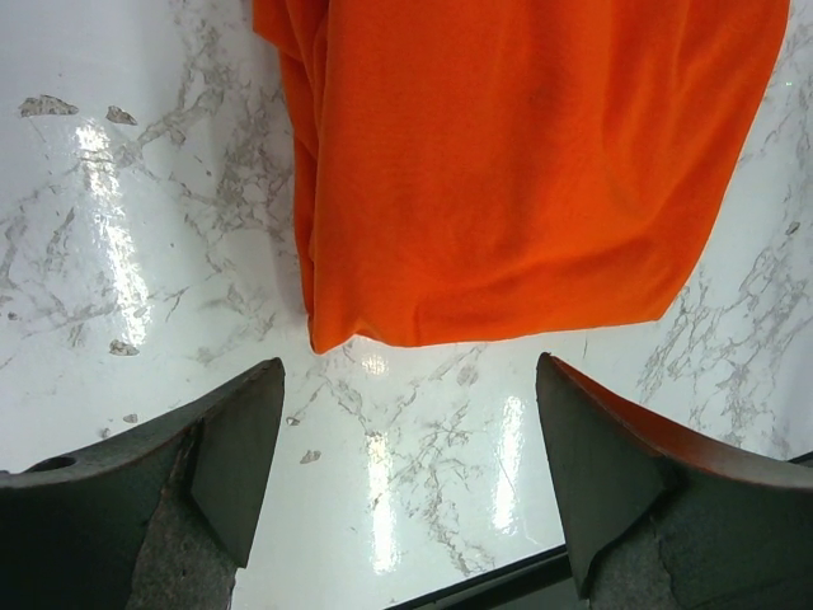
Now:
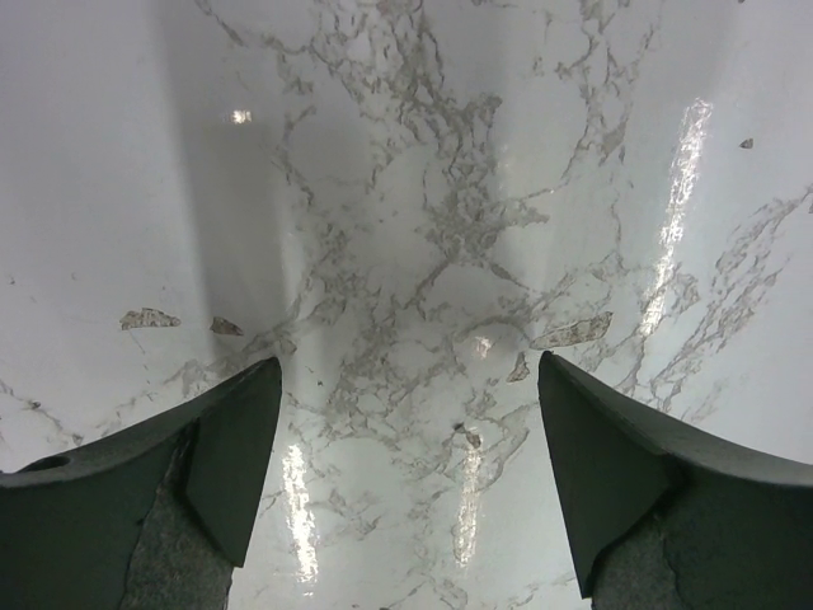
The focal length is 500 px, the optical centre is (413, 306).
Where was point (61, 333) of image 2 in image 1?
out of view
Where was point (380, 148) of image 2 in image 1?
out of view
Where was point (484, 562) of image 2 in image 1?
[370, 358]
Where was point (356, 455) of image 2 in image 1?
[247, 247]
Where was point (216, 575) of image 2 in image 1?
on the gripper
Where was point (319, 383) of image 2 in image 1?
[208, 173]
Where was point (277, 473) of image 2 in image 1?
[178, 269]
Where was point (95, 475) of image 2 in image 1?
on the gripper
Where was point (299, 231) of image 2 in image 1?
[177, 26]
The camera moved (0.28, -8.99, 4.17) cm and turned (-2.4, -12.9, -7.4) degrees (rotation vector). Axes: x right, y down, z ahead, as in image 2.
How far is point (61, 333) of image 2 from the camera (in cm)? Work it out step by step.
In image 1: out of view, so can't triangulate
Depth ≈ 13.9 cm
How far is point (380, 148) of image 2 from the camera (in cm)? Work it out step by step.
In image 1: out of view, so can't triangulate
Depth ≈ 12.7 cm
